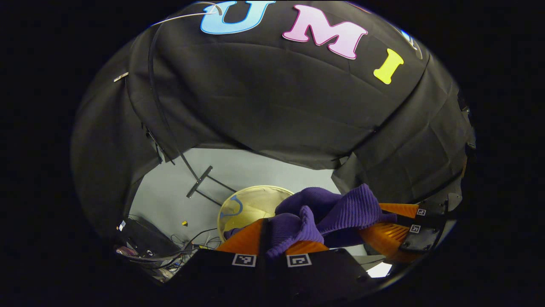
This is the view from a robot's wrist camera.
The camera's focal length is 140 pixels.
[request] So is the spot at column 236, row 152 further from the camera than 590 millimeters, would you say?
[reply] Yep
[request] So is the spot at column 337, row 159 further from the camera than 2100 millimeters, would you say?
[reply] Nope
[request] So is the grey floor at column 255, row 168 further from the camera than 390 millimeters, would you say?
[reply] Yep
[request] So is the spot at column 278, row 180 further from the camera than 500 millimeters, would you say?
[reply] Yep
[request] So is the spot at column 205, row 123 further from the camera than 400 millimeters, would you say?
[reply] Yep
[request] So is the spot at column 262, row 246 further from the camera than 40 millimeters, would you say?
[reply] Yep
